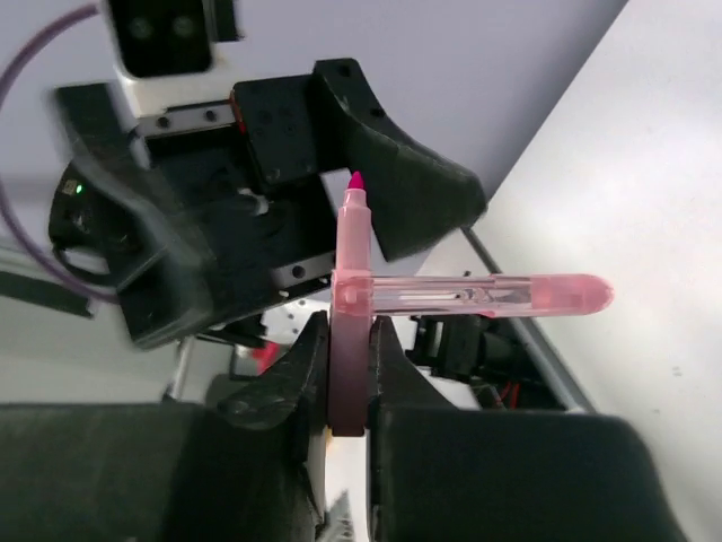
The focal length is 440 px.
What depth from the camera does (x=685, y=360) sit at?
38.8 cm

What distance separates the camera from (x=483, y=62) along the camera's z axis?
634mm

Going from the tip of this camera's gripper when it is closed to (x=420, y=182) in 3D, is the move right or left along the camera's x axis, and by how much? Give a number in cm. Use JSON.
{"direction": "right", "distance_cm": 2.4}

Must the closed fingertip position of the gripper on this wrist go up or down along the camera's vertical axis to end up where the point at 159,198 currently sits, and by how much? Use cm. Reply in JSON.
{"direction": "up", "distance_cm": 4.0}

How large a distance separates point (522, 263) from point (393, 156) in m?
0.485

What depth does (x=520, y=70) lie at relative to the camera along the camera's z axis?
648 mm

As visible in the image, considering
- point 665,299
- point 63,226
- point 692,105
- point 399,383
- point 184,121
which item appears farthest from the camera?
point 692,105

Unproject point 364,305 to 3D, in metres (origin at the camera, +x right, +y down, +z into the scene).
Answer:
(-0.002, 0.011, 0.127)

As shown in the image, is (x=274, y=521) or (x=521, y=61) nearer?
(x=274, y=521)

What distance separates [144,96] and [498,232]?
577mm

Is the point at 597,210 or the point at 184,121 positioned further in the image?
the point at 597,210

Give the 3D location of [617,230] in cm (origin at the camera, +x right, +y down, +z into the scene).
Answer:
(27.5, -4.1, 49.0)

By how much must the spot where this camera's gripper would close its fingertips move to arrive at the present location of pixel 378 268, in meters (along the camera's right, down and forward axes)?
(0.020, -0.018, 0.679)

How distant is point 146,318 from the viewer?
15.7 cm

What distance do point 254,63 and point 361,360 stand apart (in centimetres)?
58.4

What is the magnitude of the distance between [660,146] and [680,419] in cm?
28.2

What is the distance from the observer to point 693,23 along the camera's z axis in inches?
18.93

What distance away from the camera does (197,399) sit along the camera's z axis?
9.262 feet

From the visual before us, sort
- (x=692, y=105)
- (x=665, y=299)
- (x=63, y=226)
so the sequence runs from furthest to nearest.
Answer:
(x=692, y=105) > (x=665, y=299) > (x=63, y=226)

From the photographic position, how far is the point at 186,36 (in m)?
0.190

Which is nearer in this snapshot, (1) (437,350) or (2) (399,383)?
(2) (399,383)

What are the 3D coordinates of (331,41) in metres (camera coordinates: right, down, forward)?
(-0.053, -0.301, 0.585)

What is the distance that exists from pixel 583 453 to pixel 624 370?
18.74 inches

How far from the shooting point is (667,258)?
430 millimetres

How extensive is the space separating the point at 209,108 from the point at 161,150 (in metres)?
0.029

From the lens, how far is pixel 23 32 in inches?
19.76

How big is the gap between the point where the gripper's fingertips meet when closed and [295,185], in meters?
0.084
